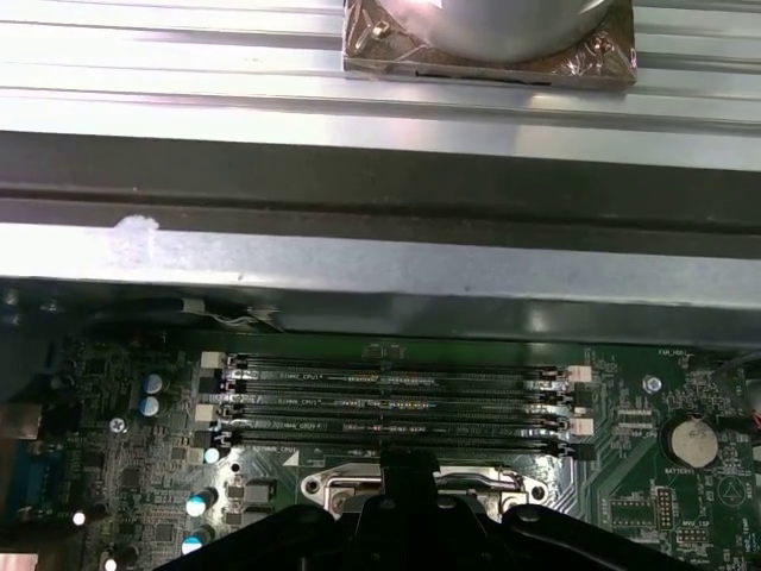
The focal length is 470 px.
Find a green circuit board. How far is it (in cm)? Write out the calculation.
Location: (664, 478)
Opposite edges: (19, 450), (752, 450)
Apparent size = 752 - 19 = 733 px
Physical size ≈ 30.8 cm
Depth = focal length * physical size / apparent size = 470 * 30.8 / 733 = 19.7 cm
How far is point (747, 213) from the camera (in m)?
0.061
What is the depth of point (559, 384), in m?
0.198
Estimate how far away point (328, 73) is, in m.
0.258
